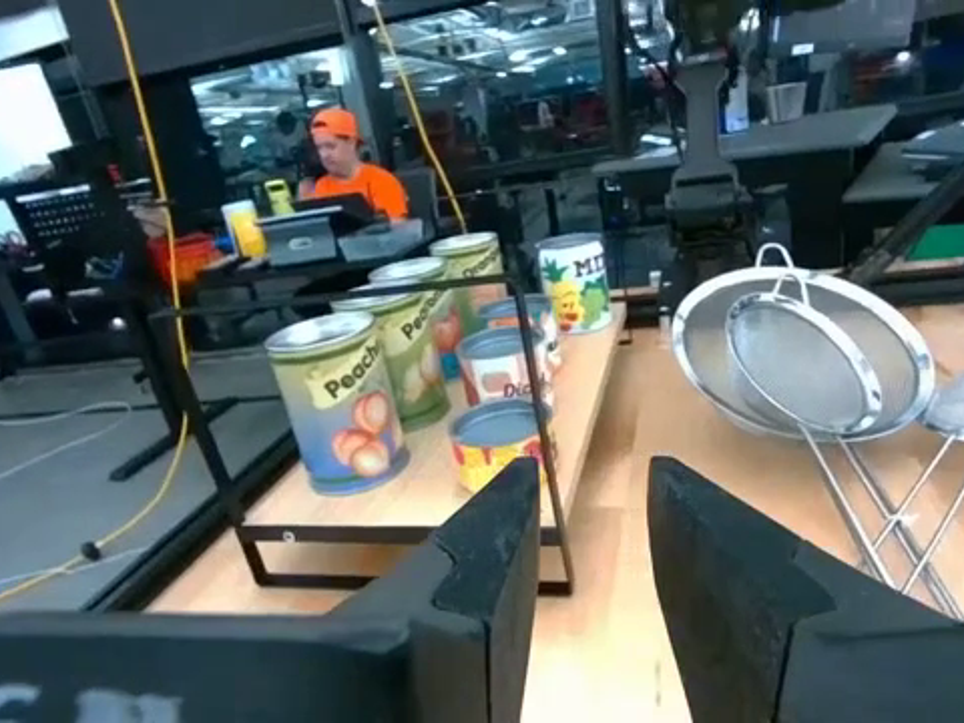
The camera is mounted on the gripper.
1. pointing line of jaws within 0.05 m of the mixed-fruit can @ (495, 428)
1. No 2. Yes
1
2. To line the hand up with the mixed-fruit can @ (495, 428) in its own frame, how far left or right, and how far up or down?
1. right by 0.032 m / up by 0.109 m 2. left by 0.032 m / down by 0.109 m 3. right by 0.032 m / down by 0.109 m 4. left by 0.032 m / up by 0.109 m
2
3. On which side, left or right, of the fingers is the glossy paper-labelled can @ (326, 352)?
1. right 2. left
2
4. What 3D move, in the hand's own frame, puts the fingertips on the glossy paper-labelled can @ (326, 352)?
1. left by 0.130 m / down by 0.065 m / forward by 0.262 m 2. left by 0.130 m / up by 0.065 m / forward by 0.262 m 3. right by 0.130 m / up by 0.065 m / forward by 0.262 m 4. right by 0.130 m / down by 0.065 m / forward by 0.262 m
1
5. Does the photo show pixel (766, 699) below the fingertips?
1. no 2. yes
2
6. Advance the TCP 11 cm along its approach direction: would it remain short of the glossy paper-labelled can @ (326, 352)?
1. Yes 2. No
1
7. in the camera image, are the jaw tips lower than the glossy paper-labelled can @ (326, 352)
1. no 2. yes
2
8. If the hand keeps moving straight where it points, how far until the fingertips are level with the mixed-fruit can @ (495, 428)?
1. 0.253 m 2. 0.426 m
1
